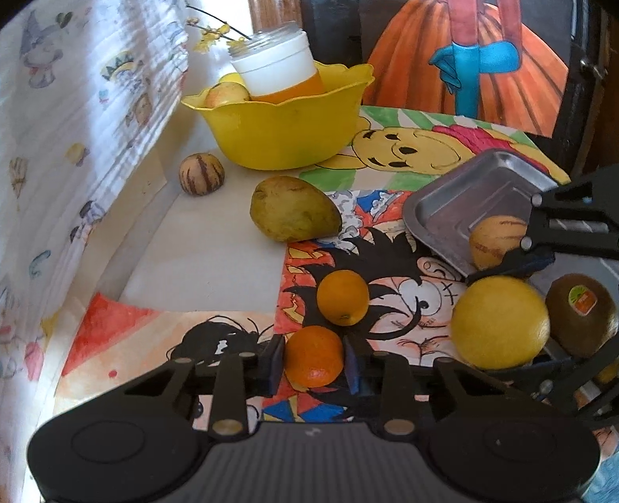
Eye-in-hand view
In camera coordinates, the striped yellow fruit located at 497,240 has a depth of 164 millimeters.
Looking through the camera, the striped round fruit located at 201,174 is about 293 millimeters away.
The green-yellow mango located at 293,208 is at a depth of 211 millimeters.
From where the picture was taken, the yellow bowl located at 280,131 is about 260 millimeters away.
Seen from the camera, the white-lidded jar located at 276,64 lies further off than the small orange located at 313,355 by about 104 millimeters.
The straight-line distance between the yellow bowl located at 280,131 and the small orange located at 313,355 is 208 millimeters.
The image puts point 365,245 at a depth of 235 millimeters.
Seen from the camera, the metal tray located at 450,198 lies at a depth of 254 millimeters.
